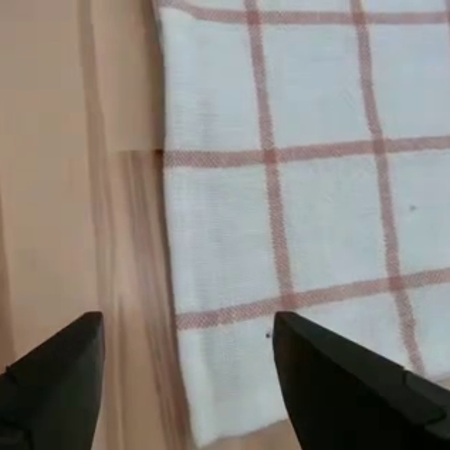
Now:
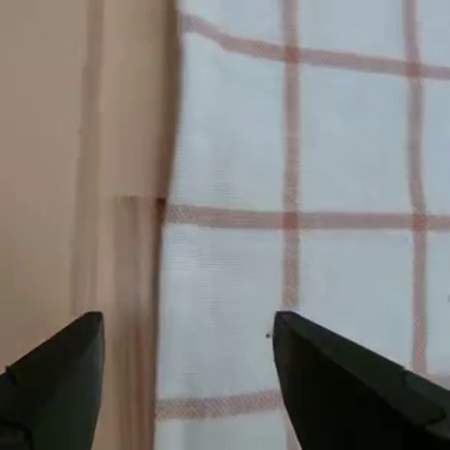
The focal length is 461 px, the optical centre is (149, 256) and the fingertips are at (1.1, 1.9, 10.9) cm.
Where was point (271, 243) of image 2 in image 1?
[255, 176]
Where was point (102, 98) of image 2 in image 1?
[99, 73]
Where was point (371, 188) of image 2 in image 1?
[334, 122]
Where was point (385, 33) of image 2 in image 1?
out of view
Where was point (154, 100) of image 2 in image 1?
[142, 67]
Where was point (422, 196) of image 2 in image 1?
[378, 125]
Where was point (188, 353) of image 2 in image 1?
[197, 272]
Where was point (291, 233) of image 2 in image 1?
[271, 166]
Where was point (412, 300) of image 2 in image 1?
[380, 212]
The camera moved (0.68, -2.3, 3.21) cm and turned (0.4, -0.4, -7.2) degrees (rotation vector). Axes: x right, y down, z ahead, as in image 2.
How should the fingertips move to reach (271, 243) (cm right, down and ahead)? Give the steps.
In image 1: (255, 176)
Lens distortion: small
With the camera's turn undone = (255, 176) rotated by (-0.4, 0.4, 7.2) degrees = (267, 193)
Shift in y = 193 - 243 = -50 px
Pixels from centre = 193 - 256 = -63 px
Depth = (focal length × move down - pixels from centre × move ahead) / shift = (461 × (-2.3) - (-63) × 3.21) / (-50) = (-1060.3 - (-202.23)) / (-50) = -858.07 / (-50) = 17.2 cm
Right of the camera = (x - centre x) × depth / focal length = (271 - 149) × 17.2 / 461 = 4.6 cm
Down from the camera = (y - centre y) × depth / focal length = (243 - 256) × 17.2 / 461 = -0.5 cm
From the fingertips = (right, down, depth) - fingertips = (4.6, -0.5, 17.2) - (1.1, 1.9, 10.9) = (3.5, -2.4, 6.3) cm
Between the fingers? no
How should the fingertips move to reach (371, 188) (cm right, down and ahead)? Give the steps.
In image 1: (334, 122)
Lens distortion: small
With the camera's turn undone = (334, 122) rotated by (-0.4, 0.4, 7.2) degrees = (353, 150)
Shift in y = 150 - 188 = -38 px
Pixels from centre = 150 - 256 = -106 px
Depth = (focal length × move down - pixels from centre × move ahead) / shift = (461 × (-2.3) - (-106) × 3.21) / (-38) = (-1060.3 - (-340.26)) / (-38) = -720.04 / (-38) = 18.9 cm
Right of the camera = (x - centre x) × depth / focal length = (371 - 149) × 18.9 / 461 = 9.1 cm
Down from the camera = (y - centre y) × depth / focal length = (188 - 256) × 18.9 / 461 = -2.8 cm
From the fingertips = (right, down, depth) - fingertips = (9.1, -2.8, 18.9) - (1.1, 1.9, 10.9) = (8.0, -4.7, 8.0) cm
Between the fingers? no
